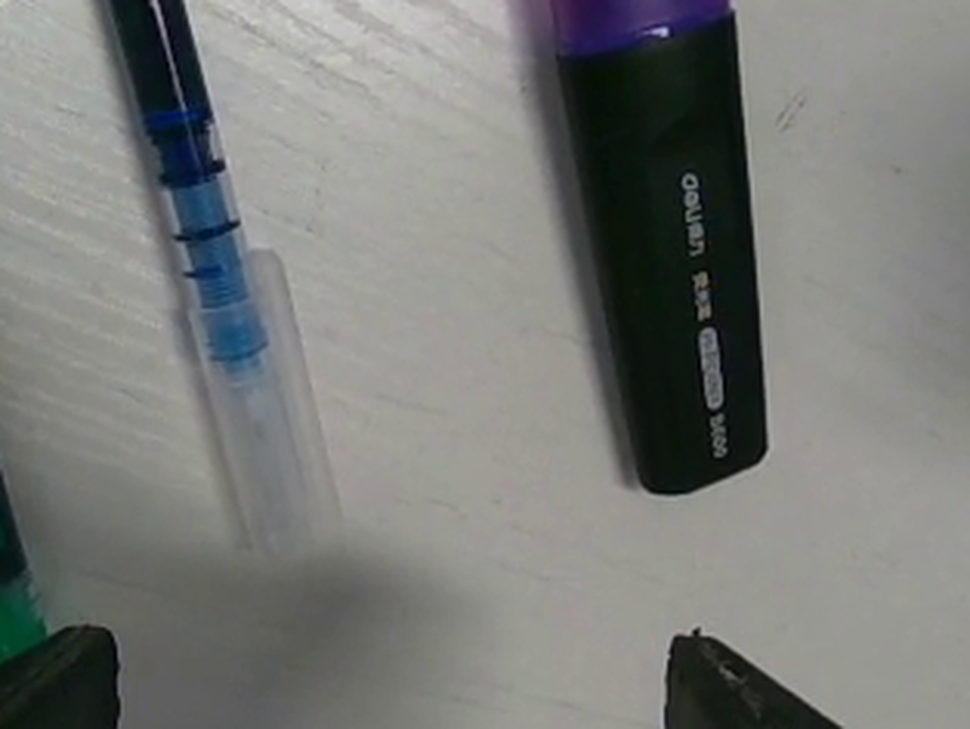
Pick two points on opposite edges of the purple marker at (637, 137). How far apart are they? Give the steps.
Physical size ≈ 2.6 cm
Edge pixels: (573, 147), (741, 123)
Size in the image = √((741 − 573)² + (147 − 123)²) = 170 px
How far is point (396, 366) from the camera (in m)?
0.19
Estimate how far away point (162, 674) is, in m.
0.19
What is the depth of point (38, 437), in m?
0.17
